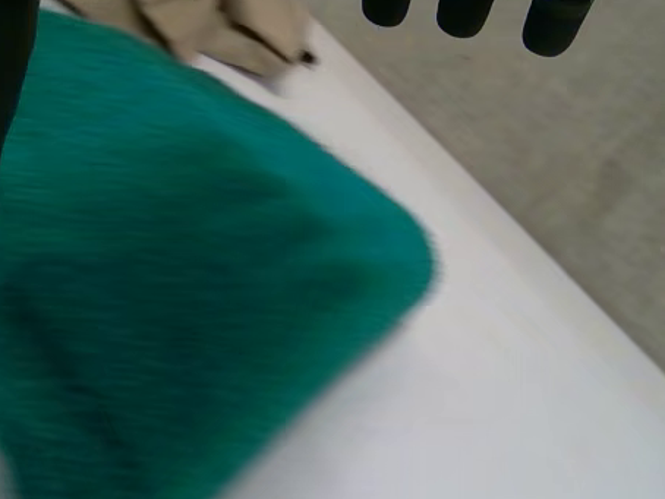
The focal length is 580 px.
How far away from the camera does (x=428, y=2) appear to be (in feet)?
2.552

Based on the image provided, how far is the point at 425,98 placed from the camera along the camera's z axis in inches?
30.89

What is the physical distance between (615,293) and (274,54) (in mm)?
460

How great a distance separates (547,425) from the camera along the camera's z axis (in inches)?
13.54

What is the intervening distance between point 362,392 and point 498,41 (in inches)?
23.76

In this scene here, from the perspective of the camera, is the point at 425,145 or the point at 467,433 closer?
the point at 467,433

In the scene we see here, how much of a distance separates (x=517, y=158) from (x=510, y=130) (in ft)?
0.117

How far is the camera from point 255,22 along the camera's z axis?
42.3 centimetres

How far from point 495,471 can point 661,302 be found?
17.77 inches

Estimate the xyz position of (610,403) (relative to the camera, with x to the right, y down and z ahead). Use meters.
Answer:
(0.202, 0.112, 0.443)

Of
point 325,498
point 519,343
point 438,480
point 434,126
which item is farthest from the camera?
point 434,126

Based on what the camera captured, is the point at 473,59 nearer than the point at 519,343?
No

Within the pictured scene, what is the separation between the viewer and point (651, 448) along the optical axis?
427mm

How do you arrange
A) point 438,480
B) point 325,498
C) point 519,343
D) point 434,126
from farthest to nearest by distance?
point 434,126 > point 519,343 > point 438,480 > point 325,498

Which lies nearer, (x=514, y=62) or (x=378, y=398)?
(x=378, y=398)

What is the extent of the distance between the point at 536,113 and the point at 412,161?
0.661ft

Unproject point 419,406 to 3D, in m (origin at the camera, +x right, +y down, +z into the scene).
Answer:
(0.040, 0.072, 0.274)

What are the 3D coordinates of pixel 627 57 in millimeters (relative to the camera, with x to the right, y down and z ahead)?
(320, -209, 647)

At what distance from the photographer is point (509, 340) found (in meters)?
0.400

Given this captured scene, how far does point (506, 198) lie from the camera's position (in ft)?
2.378

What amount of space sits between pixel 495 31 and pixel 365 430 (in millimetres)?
630

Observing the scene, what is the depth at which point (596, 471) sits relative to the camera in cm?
34.2

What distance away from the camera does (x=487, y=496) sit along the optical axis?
0.840 feet
